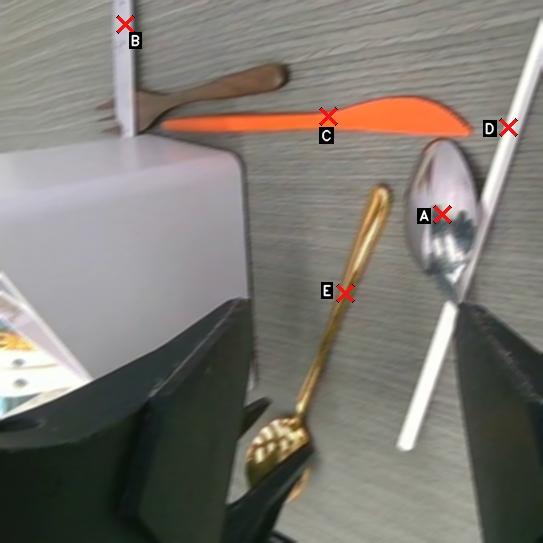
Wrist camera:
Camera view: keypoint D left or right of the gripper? Right.
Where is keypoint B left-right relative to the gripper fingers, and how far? Left by 12.9 centimetres.
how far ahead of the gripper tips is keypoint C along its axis Approx. 13.0 centimetres.
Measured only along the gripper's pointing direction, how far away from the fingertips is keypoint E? Approx. 8.3 centimetres.
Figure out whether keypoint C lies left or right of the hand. Left.
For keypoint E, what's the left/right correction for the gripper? Left by 0.5 centimetres.
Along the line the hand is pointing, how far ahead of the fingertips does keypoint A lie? Approx. 7.5 centimetres.
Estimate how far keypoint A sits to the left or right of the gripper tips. Right by 3.3 centimetres.
